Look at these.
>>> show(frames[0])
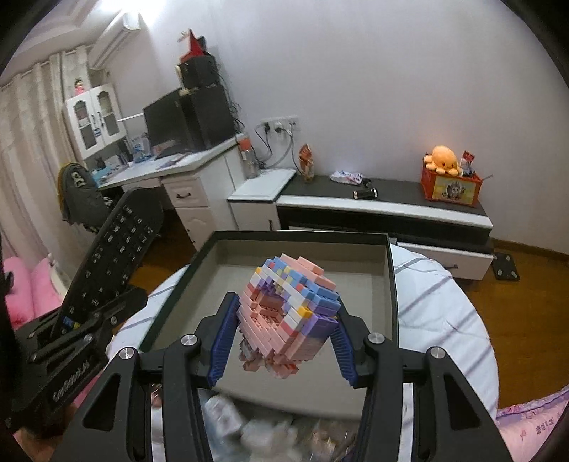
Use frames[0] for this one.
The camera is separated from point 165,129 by 131.0 cm.
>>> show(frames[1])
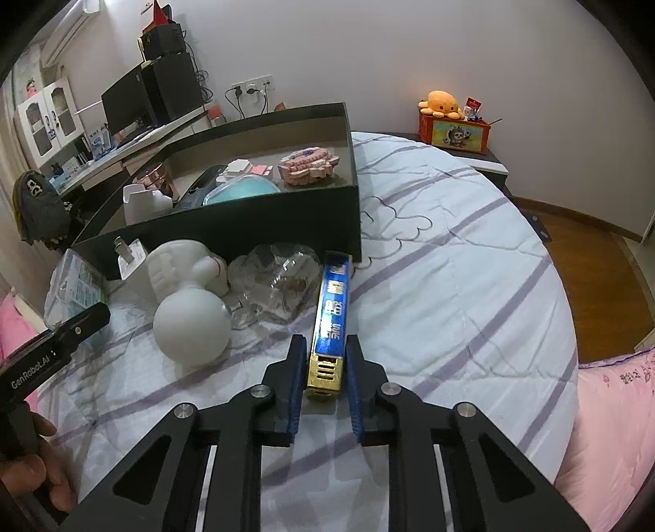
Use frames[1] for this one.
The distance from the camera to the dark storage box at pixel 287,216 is 13.5 cm.
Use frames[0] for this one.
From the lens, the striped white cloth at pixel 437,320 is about 21.3 cm away.
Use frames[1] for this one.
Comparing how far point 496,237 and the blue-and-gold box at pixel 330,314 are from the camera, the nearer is the blue-and-gold box at pixel 330,314.
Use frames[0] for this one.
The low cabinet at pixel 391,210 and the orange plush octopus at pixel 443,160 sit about 39.3 cm from each other.
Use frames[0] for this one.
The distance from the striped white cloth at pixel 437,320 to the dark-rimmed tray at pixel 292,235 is 24.0 cm.
